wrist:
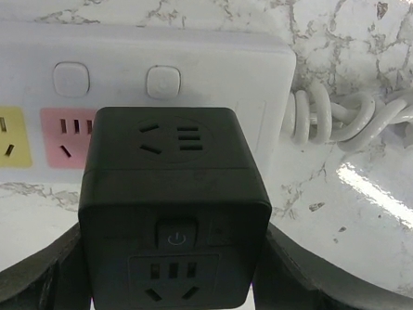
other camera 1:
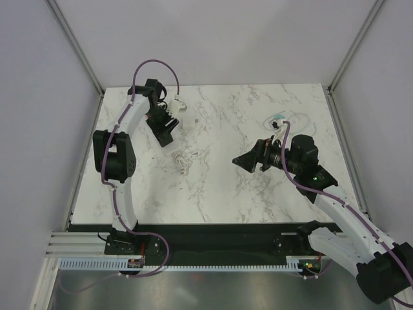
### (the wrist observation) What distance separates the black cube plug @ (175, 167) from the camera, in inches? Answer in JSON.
{"answer_in": 4.6}

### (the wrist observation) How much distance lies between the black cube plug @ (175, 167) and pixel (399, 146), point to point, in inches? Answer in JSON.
{"answer_in": 7.1}

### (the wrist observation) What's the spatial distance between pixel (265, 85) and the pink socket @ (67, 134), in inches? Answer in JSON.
{"answer_in": 3.9}

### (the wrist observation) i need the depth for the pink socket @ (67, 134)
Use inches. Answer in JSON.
{"answer_in": 6.9}

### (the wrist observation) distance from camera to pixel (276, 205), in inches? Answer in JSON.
{"answer_in": 10.0}

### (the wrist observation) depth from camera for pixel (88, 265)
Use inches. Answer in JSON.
{"answer_in": 4.5}

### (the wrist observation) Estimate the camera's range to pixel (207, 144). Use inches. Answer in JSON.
{"answer_in": 5.1}

